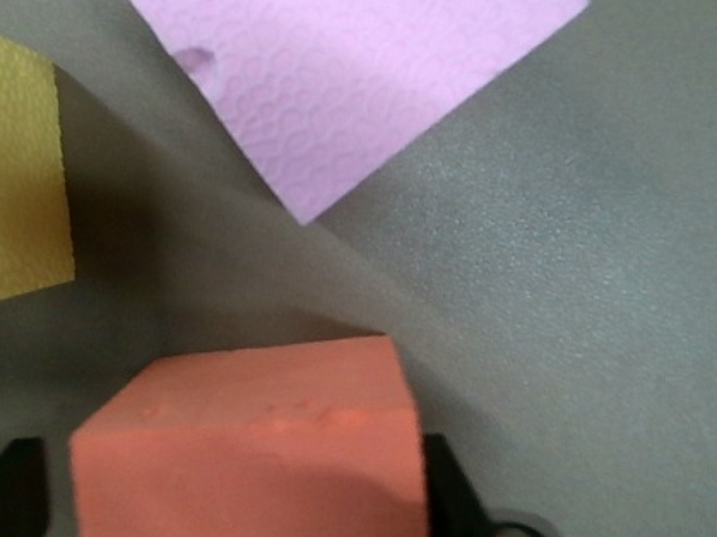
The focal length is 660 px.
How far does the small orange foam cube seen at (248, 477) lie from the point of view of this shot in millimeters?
114 mm
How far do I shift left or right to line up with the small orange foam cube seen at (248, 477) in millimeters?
right by 6 mm
